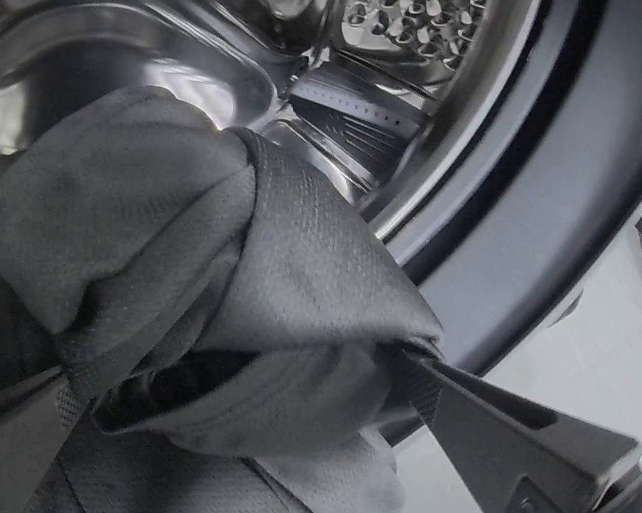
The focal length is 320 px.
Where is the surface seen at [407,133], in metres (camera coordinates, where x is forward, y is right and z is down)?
(0.228, 0.068, -0.089)

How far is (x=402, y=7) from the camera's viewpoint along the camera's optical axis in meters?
0.232

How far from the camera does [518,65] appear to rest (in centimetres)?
11.6

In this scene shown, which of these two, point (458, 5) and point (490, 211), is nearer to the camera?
point (490, 211)

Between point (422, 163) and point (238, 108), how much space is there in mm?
239

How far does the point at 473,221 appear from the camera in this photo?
0.140 metres

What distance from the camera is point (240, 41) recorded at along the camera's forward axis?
0.789 ft

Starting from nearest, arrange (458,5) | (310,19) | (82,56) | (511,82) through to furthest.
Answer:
(511,82) < (82,56) < (458,5) < (310,19)

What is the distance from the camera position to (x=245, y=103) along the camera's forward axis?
12.18 inches

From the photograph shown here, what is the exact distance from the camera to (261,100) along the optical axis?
1.037ft

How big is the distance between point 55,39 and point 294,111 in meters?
0.239

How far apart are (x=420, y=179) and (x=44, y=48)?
26.2 centimetres

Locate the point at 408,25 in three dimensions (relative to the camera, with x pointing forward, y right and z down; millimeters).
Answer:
(238, 88, -197)

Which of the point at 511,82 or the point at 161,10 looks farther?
the point at 161,10

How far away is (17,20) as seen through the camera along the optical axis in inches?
4.24

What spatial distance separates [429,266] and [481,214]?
33 mm

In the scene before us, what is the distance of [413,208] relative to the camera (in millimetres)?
152
